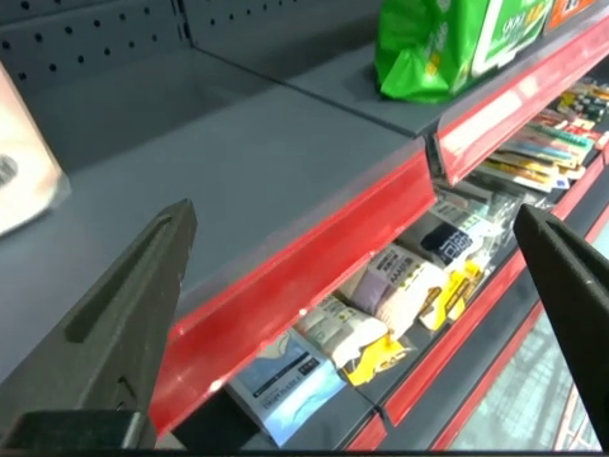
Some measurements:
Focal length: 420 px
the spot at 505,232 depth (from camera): 29.7 inches.
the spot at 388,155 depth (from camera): 10.6 inches.
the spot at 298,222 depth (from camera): 9.1 inches.
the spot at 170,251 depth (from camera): 4.3 inches.
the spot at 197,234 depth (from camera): 9.1 inches.
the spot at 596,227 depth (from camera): 50.7 inches.
